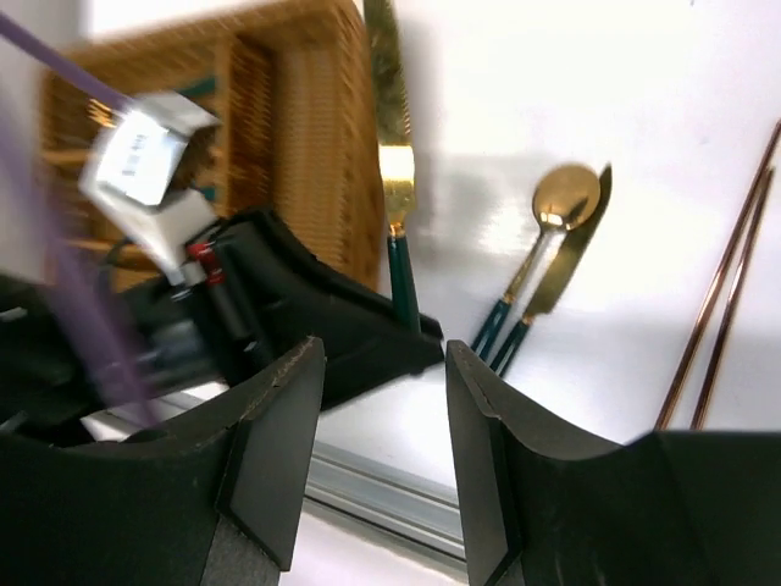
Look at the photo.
### Knock the gold knife near (397, 161) into the spoon near (565, 200): which way does the spoon near (565, 200) go on camera, right or left?
Right.

### Which statement about distance from the camera is false: the teal utensil handle near (483, 342) is nearer or the gold knife near (397, 161) is nearer?
The teal utensil handle is nearer.

### If you cropped inward from the left edge of this photo, which would be cut off first, the gold knife near (397, 161) or the spoon near (565, 200)?
The gold knife.

### Suppose a depth-based mist overlay is applied to the picture. Which of the teal utensil handle near (483, 342) or the gold knife near (397, 161) would be hidden more by the mist?
The teal utensil handle.

